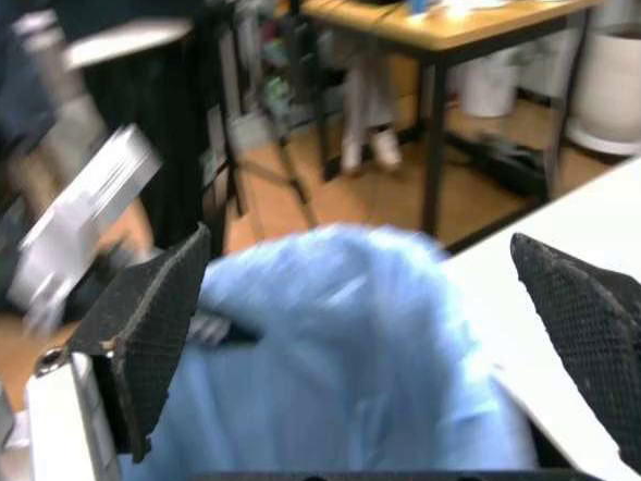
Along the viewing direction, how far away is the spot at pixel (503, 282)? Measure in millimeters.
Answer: 318 mm
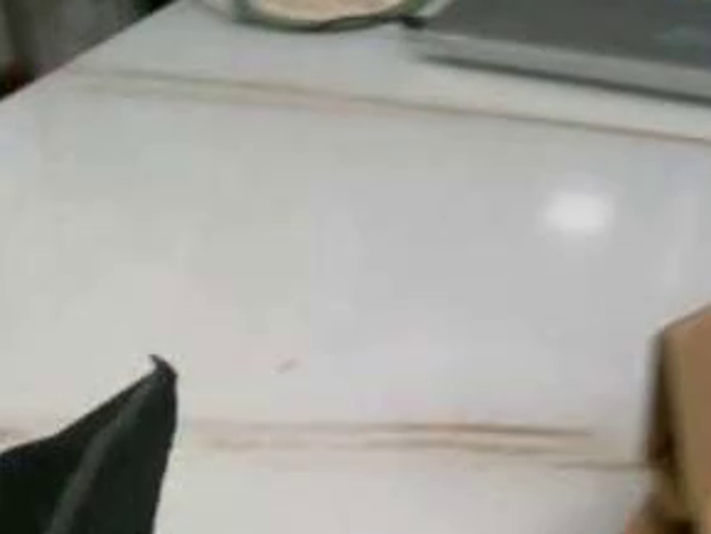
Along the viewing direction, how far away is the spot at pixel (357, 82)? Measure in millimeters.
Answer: 692 mm
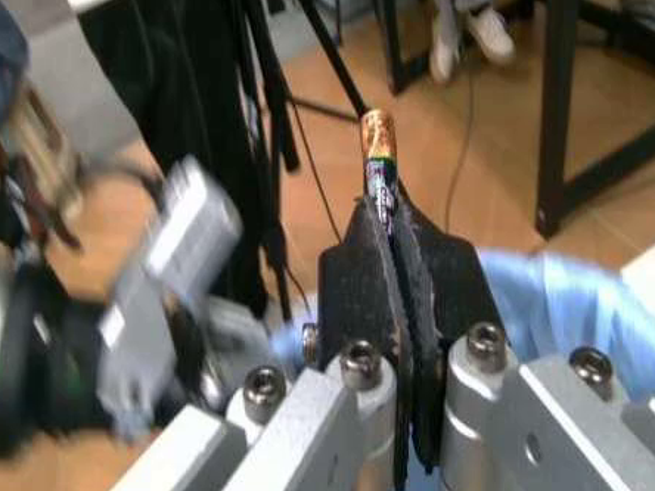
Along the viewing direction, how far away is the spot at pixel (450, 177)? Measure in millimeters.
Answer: 1714 mm
